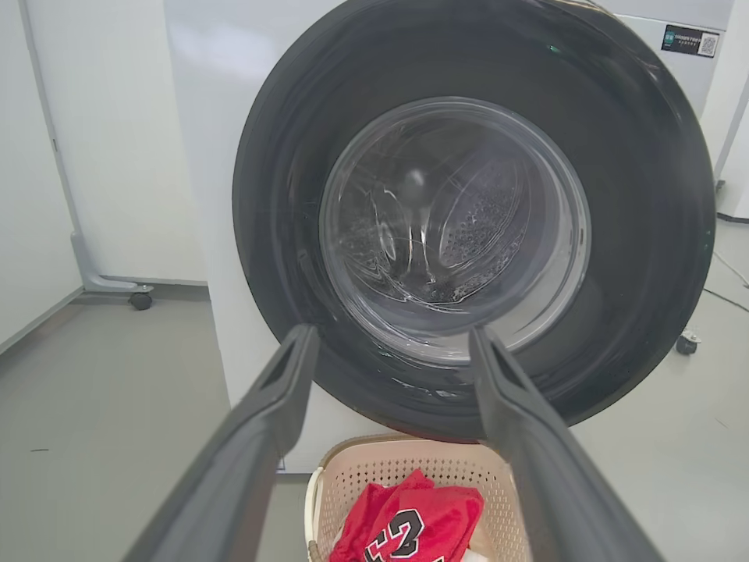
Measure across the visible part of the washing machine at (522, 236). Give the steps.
True span ≈ 56.3 cm
Opposite edges: (202, 236), (713, 236)
Apparent span = 713 - 202 = 511 px
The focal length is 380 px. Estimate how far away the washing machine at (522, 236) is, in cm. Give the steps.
Distance = focal length * true span / apparent span = 380 * 56.3 / 511 = 41.9 cm
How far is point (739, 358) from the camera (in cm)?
122.7
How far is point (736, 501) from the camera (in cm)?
73.1
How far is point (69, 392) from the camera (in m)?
0.746
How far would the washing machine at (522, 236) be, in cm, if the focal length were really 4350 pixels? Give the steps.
Distance = focal length * true span / apparent span = 4350 * 56.3 / 511 = 479.3 cm
